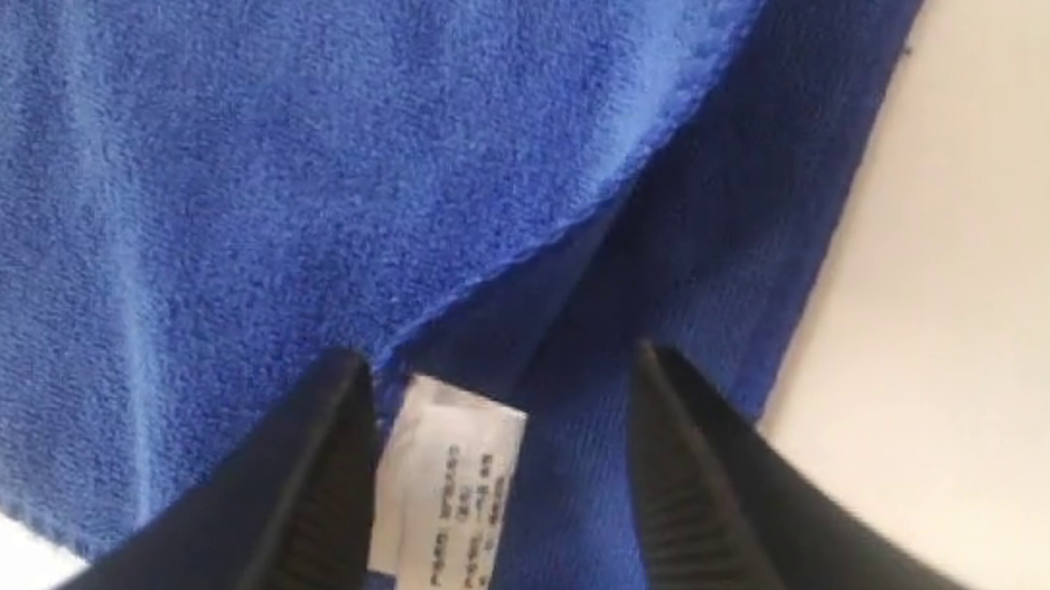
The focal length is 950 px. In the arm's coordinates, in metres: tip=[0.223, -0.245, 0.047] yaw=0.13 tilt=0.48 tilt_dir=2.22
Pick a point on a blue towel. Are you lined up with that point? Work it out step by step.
Blue towel: at (464, 60)
Going straight down, the gripper lands at: (509, 407)
Gap right in the image ≈ -0.010 m
Gap up in the image ≈ 0.049 m
Image right, in the arm's axes = (cos(yaw), sin(yaw)) = (cos(0.13), sin(0.13)) = (0.992, 0.130)
Image up, in the arm's axes = (-sin(yaw), cos(yaw)) = (-0.130, 0.992)
Move = gap right × image right + gap up × image up = -0.010 × (0.992, 0.130) + 0.049 × (-0.130, 0.992) = (-0.016, 0.047) m
Target = tip + move = (0.223, -0.245) + (-0.016, 0.047) = (0.207, -0.198) m
Length of the move = √((-0.016)² + 0.047²) = 0.050 m
Lined up (within 0.02 m)? 0.050 ≥ 0.02, so no
